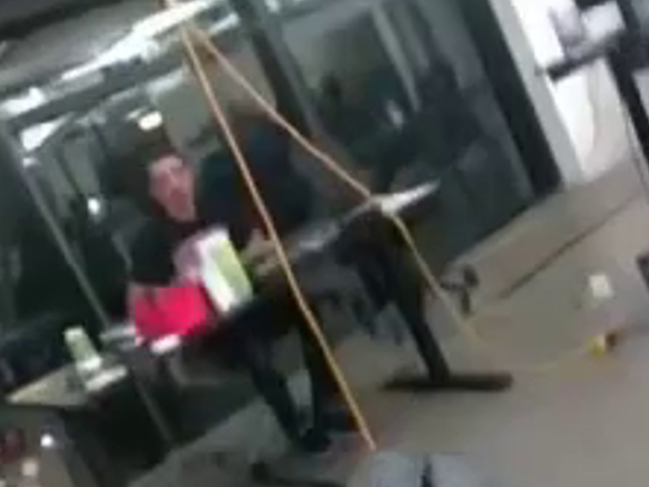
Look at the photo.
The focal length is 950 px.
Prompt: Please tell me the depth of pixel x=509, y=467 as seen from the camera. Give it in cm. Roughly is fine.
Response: Roughly 287 centimetres.

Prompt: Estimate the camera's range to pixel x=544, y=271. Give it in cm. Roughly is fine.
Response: About 456 centimetres.

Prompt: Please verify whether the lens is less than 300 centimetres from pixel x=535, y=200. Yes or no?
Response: no

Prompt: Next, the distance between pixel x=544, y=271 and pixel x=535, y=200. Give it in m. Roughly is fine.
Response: ~1.52 metres

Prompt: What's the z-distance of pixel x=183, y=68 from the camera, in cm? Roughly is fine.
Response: Approximately 459 centimetres.

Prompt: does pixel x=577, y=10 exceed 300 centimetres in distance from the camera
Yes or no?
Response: yes

